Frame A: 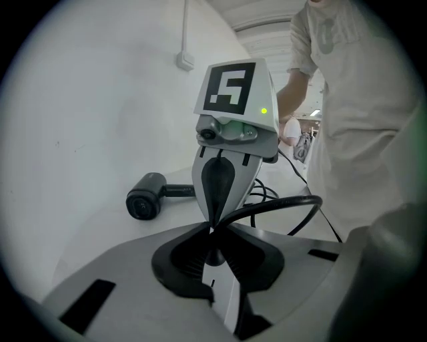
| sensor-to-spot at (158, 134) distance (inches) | 15 |
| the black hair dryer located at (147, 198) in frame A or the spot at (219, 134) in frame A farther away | black hair dryer located at (147, 198) in frame A |
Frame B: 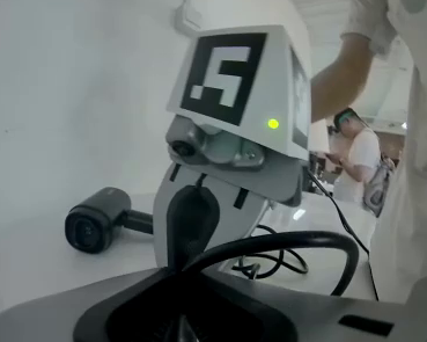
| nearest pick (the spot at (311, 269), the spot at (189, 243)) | spot at (189, 243) |
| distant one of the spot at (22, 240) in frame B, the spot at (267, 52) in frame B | spot at (22, 240) in frame B |
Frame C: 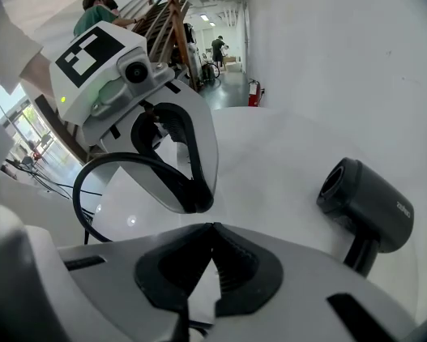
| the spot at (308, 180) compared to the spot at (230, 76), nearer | spot at (308, 180) |
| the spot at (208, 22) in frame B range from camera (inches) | 23 |
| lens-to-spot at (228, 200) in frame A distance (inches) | 4 |
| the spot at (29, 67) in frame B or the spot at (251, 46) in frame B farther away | spot at (29, 67) in frame B |
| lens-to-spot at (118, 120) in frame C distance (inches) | 4 |
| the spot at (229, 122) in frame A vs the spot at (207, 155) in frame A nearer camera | spot at (229, 122) in frame A |
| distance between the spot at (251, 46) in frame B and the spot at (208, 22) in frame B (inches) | 28 |
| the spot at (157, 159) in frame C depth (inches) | 4 |
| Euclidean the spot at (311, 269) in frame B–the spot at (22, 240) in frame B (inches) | 18 |
